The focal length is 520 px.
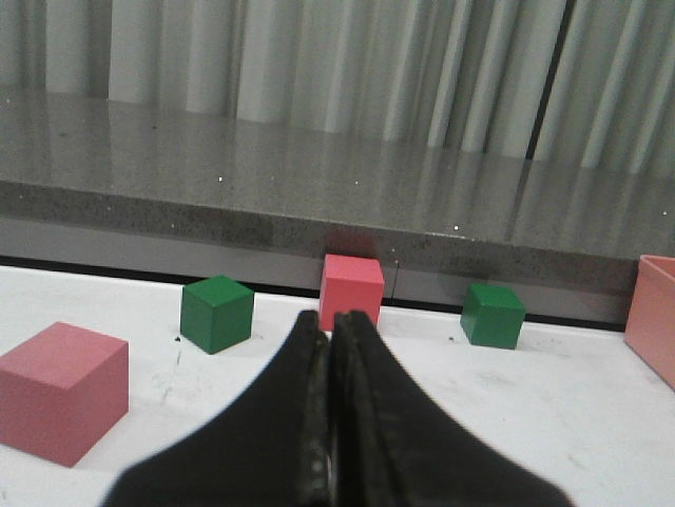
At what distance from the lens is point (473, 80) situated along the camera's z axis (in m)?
1.160

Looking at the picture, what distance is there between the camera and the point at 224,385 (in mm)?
430

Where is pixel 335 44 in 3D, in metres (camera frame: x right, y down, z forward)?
(-0.005, -0.394, 1.108)

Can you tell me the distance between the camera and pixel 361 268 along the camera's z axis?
21.34 inches

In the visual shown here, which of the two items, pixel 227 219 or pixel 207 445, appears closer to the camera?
pixel 207 445

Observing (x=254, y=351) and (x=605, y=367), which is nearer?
(x=254, y=351)

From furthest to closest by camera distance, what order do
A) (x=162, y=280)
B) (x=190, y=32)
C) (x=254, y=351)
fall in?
(x=190, y=32) > (x=162, y=280) > (x=254, y=351)

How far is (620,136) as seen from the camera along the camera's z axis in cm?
121.6

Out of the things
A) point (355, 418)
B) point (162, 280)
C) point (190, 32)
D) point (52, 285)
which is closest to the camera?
point (355, 418)

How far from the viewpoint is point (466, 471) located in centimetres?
6.1

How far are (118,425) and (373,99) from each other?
0.943m

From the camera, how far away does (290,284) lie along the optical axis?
60.3 cm

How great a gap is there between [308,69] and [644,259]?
0.819 metres

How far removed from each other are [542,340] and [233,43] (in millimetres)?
902

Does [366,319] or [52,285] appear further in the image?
[52,285]

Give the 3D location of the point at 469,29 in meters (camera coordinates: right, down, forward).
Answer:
(0.285, -0.434, 1.127)

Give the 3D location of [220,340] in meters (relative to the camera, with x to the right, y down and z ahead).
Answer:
(-0.106, 0.100, 0.470)

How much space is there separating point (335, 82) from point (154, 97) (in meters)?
0.403

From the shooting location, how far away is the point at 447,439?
0.227 ft

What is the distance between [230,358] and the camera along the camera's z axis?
46.7 cm

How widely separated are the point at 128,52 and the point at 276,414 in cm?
117.4

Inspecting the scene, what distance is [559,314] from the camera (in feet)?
2.051

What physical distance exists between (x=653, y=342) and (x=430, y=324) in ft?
0.758
